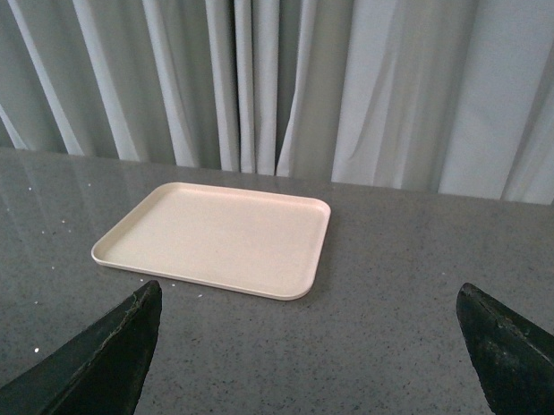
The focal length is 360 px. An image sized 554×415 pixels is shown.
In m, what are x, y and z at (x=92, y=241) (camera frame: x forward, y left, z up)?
(0.527, 0.273, -0.050)

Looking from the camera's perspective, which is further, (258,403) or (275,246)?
(275,246)

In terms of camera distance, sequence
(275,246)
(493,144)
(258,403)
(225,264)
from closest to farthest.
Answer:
(258,403) < (225,264) < (275,246) < (493,144)

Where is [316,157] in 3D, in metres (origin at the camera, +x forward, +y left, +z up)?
(0.669, -0.074, 0.093)

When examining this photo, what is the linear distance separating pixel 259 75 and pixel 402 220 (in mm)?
333

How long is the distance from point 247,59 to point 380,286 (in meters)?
0.409

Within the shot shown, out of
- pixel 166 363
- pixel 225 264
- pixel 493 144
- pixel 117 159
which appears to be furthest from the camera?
pixel 117 159

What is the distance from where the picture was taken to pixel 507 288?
42.8 centimetres

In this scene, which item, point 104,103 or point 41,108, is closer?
point 104,103

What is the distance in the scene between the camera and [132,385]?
0.083m

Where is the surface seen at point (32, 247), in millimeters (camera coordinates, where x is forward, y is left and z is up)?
(516, 355, -58)

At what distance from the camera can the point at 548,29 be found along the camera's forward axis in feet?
1.468

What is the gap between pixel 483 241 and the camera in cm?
51.2

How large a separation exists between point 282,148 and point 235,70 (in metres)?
0.159

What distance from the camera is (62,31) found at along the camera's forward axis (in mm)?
681

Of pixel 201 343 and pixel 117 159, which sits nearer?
pixel 201 343

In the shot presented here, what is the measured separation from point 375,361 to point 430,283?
14.5 centimetres

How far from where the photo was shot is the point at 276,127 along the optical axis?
64.5 cm

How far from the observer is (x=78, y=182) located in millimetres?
694

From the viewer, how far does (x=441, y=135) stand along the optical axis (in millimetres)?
594

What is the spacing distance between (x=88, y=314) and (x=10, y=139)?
2.208 feet

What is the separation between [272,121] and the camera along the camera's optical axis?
635 mm

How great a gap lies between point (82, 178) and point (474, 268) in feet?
2.315
